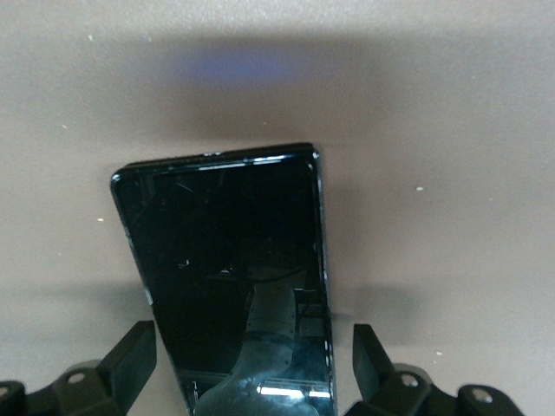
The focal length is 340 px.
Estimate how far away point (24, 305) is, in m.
0.146
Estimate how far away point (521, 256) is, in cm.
13.0
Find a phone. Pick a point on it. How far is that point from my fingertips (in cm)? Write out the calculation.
Where the fingertips would meet: pixel (257, 331), depth ≈ 16.4 cm
Phone: pixel (224, 227), depth ≈ 11.9 cm
Forward = object depth − fingertip depth = 11.9 − 16.4 = -4.5 cm
Right of the fingertips ≈ -0.9 cm
Down from the fingertips ≈ -5.3 cm
Straight-line distance = √(forward² + right² + down²) = √((-4.5)² + (-0.9)² + (-5.3)²) = 7.0 cm
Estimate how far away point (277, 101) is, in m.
0.107
